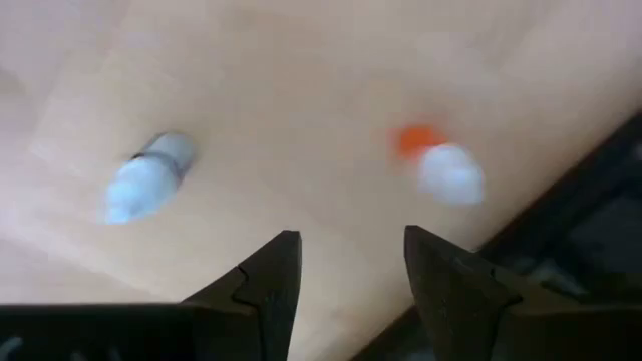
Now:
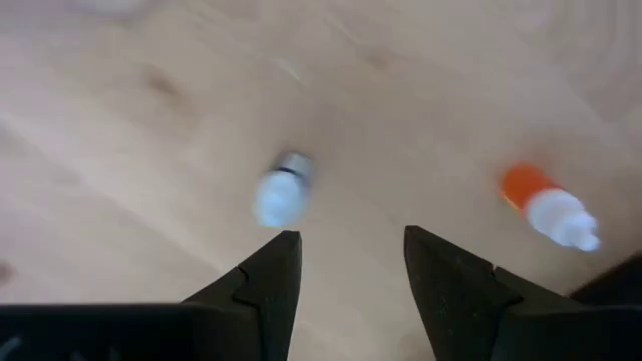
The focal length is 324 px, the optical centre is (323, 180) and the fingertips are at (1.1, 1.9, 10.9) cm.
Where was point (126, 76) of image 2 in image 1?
out of view
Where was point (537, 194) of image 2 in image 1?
[430, 152]
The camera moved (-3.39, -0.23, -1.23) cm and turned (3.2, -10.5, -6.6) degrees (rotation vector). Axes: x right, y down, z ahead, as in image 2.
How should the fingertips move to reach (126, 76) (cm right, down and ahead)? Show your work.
Match in image 1: out of view, so can't triangulate
Depth ≈ 14.8 cm
Right of the camera = (x − centre x) × depth ÷ focal length = (126 − 323) × 14.8 ÷ 324 = -9.0 cm
Down from the camera = (y − centre y) × depth ÷ focal length = (76 − 180) × 14.8 ÷ 324 = -4.8 cm
From the fingertips = (right, down, depth) − fingertips = (-9.0, -4.8, 14.8) − (1.1, 1.9, 10.9) = (-10.1, -6.7, 3.9) cm
Between the fingers? no
